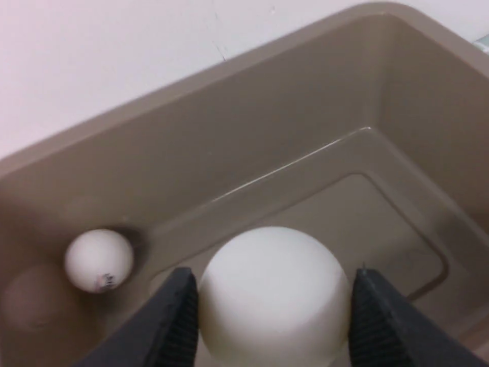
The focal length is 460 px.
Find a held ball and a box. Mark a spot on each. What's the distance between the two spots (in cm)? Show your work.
Held ball: pixel (274, 295), depth ≈ 10.5 cm
Box: pixel (183, 109), depth ≈ 29.5 cm
Difference across the image ≈ 9.4 cm
Depth difference = 29.5 - 10.5 = 19.0 cm
Straight-line distance = √(difference across the image² + depth difference²) = √(9.4² + 19.0²) = 21.2 cm
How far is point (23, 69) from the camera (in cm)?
24.7
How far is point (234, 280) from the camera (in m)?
0.108
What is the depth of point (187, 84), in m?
0.296
